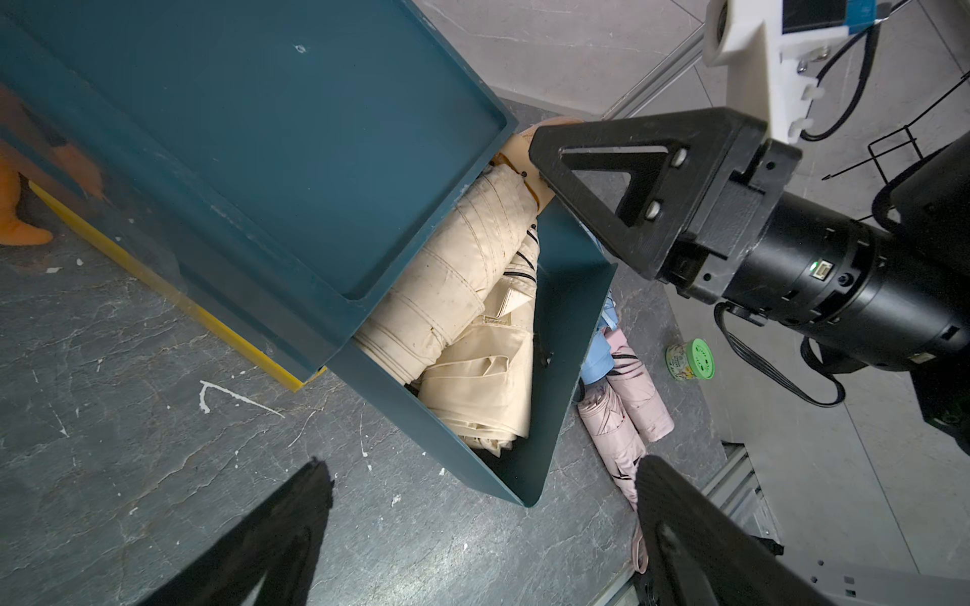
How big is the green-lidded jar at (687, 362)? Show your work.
Actual span ≈ 8.0 cm
Edge pixels: (668, 367), (712, 356)
Span in pixels = sqrt((712 - 668)^2 + (367 - 356)^2) = 45 px
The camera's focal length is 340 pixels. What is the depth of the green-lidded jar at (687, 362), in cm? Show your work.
Depth = focal length * actual span / span in pixels = 340 * 8.0 / 45 = 60.4 cm
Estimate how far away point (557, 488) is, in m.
0.43
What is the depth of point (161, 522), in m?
0.24
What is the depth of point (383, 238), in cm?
15.8
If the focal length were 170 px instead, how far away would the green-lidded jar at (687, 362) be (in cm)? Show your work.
Depth = focal length * actual span / span in pixels = 170 * 8.0 / 45 = 30.2 cm
